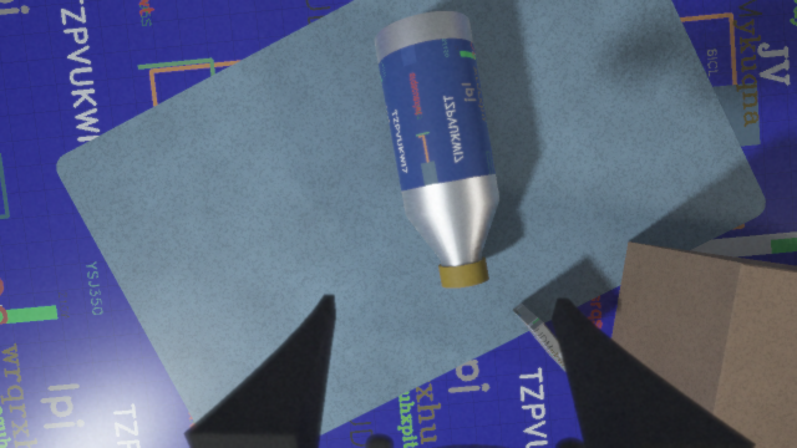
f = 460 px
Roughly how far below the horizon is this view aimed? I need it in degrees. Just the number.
87
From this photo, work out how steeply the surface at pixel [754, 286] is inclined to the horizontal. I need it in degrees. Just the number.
0
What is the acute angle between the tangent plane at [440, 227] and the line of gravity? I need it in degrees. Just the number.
51
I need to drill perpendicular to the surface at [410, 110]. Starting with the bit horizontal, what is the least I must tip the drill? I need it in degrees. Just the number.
56
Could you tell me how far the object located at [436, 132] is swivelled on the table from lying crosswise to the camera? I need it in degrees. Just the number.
80
